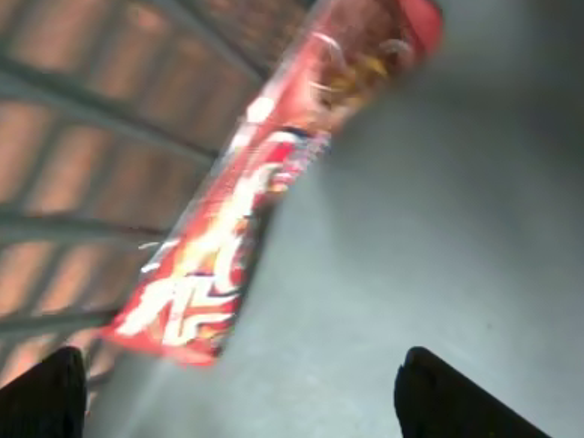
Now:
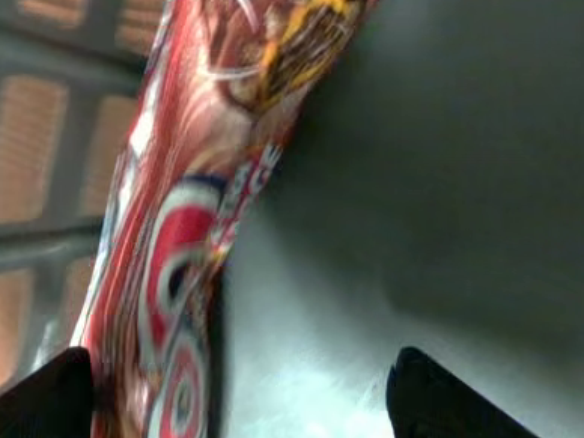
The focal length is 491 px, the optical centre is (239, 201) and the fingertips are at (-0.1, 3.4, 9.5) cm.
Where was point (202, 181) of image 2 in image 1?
[292, 132]
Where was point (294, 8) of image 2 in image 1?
[359, 66]
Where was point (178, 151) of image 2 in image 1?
[284, 115]
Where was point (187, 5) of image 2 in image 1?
[307, 50]
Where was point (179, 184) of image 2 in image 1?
[280, 130]
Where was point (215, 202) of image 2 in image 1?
[298, 143]
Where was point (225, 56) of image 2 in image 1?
[322, 79]
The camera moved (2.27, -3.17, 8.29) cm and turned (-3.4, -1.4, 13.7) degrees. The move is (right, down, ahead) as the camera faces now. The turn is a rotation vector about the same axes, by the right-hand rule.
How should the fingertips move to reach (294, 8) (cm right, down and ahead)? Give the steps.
Match in image 1: (359, 66)
Lens distortion: small
With the camera's turn undone = (359, 66) rotated by (3.4, 1.4, -13.7) degrees = (334, 7)
Shift in x = 334 - 294 = 40 px
Pixels from centre = 334 - 239 = 95 px
Depth = (focal length * move right - pixels from centre * move ahead) / shift = (491 * 2.27 - 95 * 8.29) / 40 = (1114.57 - 787.55) / 40 = 327.02 / 40 = 8.2 cm
Right of the camera = (x - centre x) * depth / focal length = (294 - 239) * 8.2 / 491 = 0.9 cm
Down from the camera = (y - centre y) * depth / focal length = (8 - 201) * 8.2 / 491 = -3.2 cm
From the fingertips = (right, down, depth) - fingertips = (0.9, -3.2, 8.2) - (-0.1, 3.4, 9.5) = (1.0, -6.6, -1.3) cm
If I closed now, would that point be between the fingertips? no
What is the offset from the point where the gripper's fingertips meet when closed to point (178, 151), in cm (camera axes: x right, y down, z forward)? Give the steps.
Match in image 1: (284, 115)
Lens distortion: small
With the camera's turn undone = (284, 115) rotated by (3.4, 1.4, -13.7) degrees = (271, 75)
Shift in x = 271 - 178 = 93 px
Pixels from centre = 271 - 239 = 32 px
Depth = (focal length * move right - pixels from centre * move ahead) / shift = (491 * 2.27 - 32 * 8.29) / 93 = (1114.57 - 265.28) / 93 = 849.29 / 93 = 9.1 cm
Right of the camera = (x - centre x) * depth / focal length = (178 - 239) * 9.1 / 491 = -1.1 cm
Down from the camera = (y - centre y) * depth / focal length = (151 - 201) * 9.1 / 491 = -0.9 cm
From the fingertips = (right, down, depth) - fingertips = (-1.1, -0.9, 9.1) - (-0.1, 3.4, 9.5) = (-1.0, -4.3, -0.4) cm
If I closed now, would that point be between the fingertips? no
